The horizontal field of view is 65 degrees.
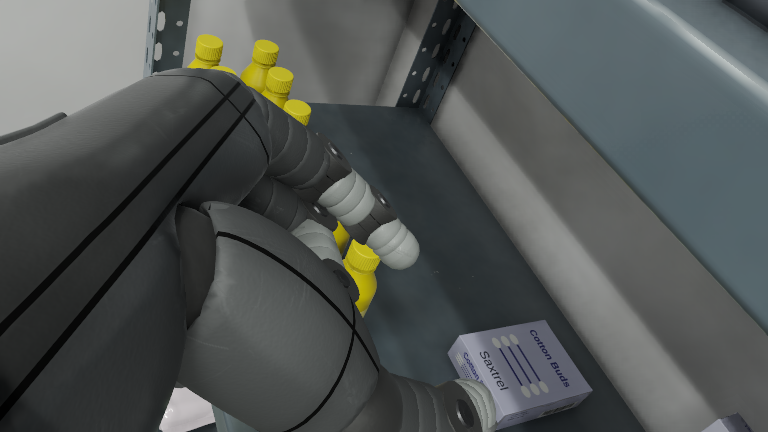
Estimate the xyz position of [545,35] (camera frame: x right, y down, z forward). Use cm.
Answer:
(4.3, -4.8, 15.9)

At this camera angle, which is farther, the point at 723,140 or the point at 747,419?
the point at 747,419

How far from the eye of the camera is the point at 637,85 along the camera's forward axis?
0.446 feet

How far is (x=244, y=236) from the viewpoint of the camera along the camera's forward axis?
79mm

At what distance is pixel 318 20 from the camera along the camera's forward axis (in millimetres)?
876

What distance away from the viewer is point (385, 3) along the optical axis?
899 millimetres

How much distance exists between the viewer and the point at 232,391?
0.080 meters

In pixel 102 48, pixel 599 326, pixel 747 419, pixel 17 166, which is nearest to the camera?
pixel 17 166

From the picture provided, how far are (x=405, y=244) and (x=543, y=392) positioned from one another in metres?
0.433

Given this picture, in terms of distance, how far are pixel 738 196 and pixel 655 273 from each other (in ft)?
1.660

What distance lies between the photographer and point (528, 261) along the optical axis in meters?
0.731

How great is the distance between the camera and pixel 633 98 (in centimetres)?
13.7

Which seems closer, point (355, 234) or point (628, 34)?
point (628, 34)

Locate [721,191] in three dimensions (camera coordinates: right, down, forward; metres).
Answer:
(0.068, -0.005, 0.121)

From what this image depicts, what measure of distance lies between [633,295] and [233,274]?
23.54 inches

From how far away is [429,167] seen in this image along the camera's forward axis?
80.5cm

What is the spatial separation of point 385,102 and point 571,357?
53.9 cm

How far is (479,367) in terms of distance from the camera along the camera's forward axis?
54.2cm

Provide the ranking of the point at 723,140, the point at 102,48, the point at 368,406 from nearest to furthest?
the point at 368,406
the point at 723,140
the point at 102,48

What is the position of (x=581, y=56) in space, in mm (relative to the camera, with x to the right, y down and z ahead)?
(49, -40, 149)

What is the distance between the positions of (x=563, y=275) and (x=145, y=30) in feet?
1.997

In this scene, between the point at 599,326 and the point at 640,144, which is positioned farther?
the point at 599,326

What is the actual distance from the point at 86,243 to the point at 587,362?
64.3 centimetres
